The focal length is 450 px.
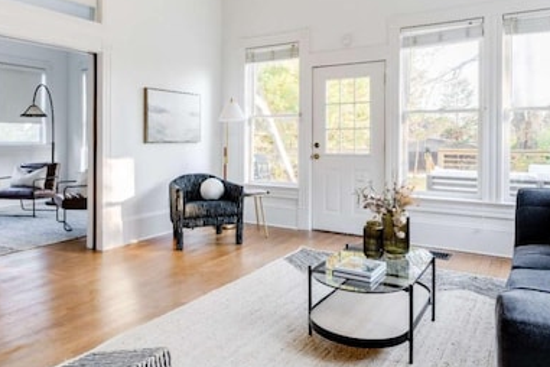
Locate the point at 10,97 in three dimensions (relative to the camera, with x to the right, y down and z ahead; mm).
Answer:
(-4360, -1421, 7138)

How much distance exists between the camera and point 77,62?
7827 mm

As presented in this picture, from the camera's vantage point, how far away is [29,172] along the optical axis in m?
6.69

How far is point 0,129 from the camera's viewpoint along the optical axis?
23.2ft

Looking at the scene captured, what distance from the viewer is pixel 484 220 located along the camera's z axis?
4.59m

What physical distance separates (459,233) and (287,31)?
3.08 m

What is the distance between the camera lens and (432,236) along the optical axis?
4.88 meters

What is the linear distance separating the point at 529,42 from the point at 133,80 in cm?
405

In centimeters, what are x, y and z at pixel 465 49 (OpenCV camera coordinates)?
(198, -139, 459)

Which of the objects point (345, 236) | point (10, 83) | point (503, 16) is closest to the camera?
point (503, 16)

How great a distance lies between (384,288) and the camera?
2.43m

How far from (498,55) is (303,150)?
2352 mm

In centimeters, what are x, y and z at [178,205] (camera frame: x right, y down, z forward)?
(-100, 22, 460)

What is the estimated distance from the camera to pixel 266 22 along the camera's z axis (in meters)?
5.63

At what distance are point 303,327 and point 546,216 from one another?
182 cm

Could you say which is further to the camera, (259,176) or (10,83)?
(10,83)

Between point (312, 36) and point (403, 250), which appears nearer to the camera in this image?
point (403, 250)

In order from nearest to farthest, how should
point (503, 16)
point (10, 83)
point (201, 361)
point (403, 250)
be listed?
point (201, 361) → point (403, 250) → point (503, 16) → point (10, 83)

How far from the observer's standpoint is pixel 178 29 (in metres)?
5.28

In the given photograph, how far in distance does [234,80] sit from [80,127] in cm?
363

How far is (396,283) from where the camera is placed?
248 centimetres

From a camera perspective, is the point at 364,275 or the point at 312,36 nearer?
the point at 364,275

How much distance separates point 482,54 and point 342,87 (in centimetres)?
152
